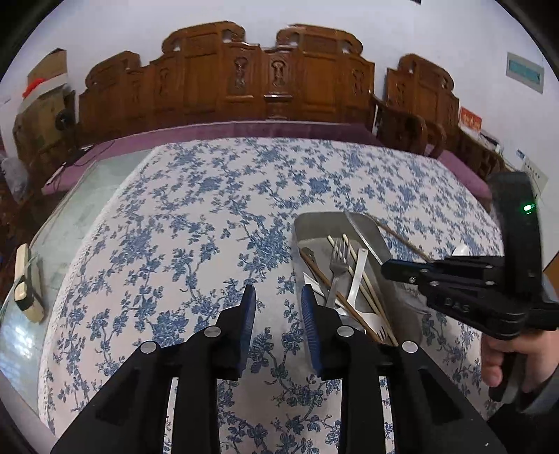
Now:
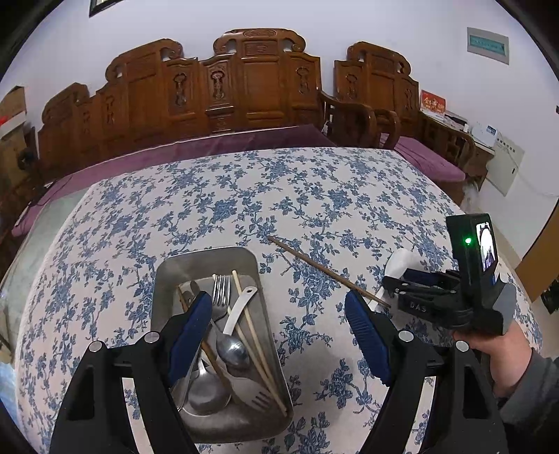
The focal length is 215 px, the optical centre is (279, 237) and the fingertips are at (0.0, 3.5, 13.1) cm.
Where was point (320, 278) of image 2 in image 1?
[405, 249]
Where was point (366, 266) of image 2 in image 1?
[433, 246]
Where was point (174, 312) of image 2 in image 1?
[299, 264]
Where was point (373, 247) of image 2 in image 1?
[435, 234]
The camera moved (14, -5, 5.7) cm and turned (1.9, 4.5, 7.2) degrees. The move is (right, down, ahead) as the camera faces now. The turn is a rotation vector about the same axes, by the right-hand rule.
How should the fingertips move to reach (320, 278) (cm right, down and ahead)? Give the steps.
Match in image 1: (405, 249)
Lens distortion: too large to triangulate
Depth by eye ≈ 28.8 cm
Right of the camera ≈ 5.7 cm
Down from the camera ≈ 5.6 cm
From the fingertips = (right, down, depth) - fingertips = (5.7, 5.6, 28.8) - (0.0, 3.5, 13.1) = (5.7, 2.1, 15.7) cm
Between the fingers? no
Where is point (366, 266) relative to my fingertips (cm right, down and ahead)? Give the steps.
Match in image 1: (433, 246)
Lens distortion: too large to triangulate
Depth by eye ≈ 30.2 cm
Right of the camera ≈ 13.1 cm
Down from the camera ≈ 4.3 cm
From the fingertips = (right, down, depth) - fingertips = (13.1, 4.3, 30.2) - (0.0, 3.5, 13.1) = (13.1, 0.8, 17.1) cm
Between the fingers? no
